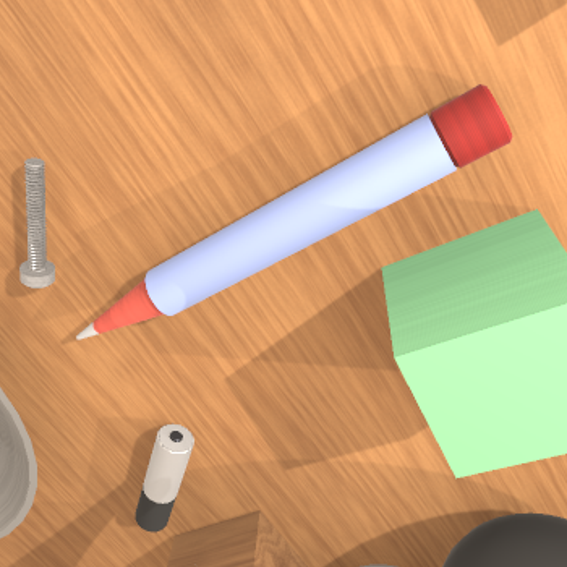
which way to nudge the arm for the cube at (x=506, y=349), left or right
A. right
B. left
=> A
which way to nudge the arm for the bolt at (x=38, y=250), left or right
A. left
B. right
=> A
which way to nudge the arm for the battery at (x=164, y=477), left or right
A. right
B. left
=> B
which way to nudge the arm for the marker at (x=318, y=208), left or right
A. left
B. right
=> B
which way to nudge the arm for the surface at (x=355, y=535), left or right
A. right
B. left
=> A
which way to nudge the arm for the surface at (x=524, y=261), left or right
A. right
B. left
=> A
